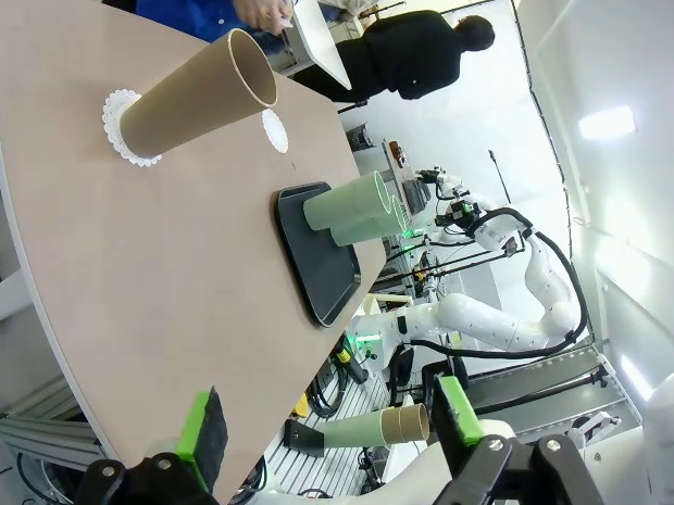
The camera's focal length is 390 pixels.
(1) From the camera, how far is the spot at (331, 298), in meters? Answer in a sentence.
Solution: The camera is separated from the spot at (331, 298) by 0.777 meters.
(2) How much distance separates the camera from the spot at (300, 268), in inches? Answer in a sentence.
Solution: The depth of the spot at (300, 268) is 27.0 inches.
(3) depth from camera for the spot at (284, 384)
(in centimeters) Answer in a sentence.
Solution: The spot at (284, 384) appears at a camera distance of 53.5 centimeters.
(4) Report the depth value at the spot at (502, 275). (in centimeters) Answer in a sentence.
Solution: The z-distance from the camera to the spot at (502, 275) is 343.7 centimeters.
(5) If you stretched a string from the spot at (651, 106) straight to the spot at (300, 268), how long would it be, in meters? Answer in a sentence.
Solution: Measured in 3D, the distance from the spot at (651, 106) to the spot at (300, 268) is 2.668 meters.
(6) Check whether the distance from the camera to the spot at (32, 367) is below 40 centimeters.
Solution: no
